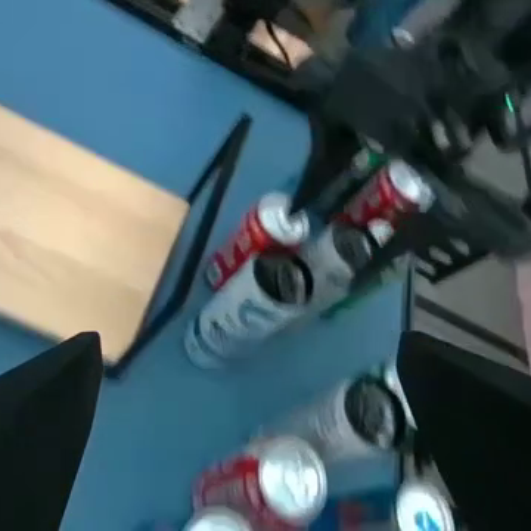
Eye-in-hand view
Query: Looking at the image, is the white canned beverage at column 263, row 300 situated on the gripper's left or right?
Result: Confirmed: right.
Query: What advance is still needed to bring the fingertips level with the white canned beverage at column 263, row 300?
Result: About 243 mm.
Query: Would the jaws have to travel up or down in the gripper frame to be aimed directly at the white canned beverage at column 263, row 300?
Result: Move the gripper down.
